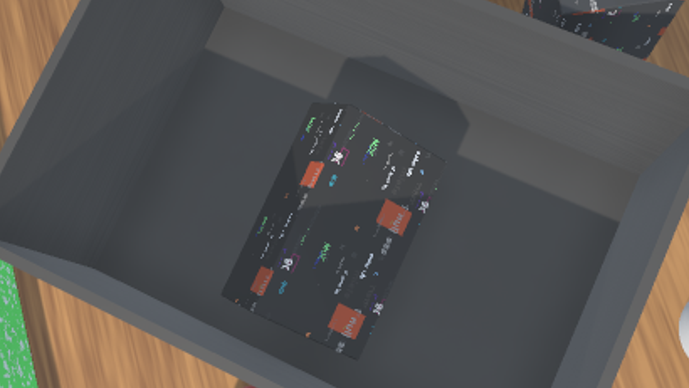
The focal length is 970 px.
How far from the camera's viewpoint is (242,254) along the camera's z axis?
2.369 feet

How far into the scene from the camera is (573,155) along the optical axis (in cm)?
77.4

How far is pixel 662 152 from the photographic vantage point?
2.245 feet

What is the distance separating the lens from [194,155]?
80.4 centimetres

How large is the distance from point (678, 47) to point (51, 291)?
544 mm

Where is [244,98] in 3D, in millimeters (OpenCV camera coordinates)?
(-84, -80, 809)

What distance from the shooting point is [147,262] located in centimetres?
79.2

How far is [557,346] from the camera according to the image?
74.9 cm

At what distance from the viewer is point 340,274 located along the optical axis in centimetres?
70.0

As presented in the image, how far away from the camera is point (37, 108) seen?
59.7 centimetres

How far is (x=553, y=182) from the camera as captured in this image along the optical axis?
30.37 inches

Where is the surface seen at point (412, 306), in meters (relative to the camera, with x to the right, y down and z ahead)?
(0.052, 0.087, 0.765)

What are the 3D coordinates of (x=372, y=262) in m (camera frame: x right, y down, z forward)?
(0.020, 0.050, 0.712)

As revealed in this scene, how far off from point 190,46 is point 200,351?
31.8 centimetres
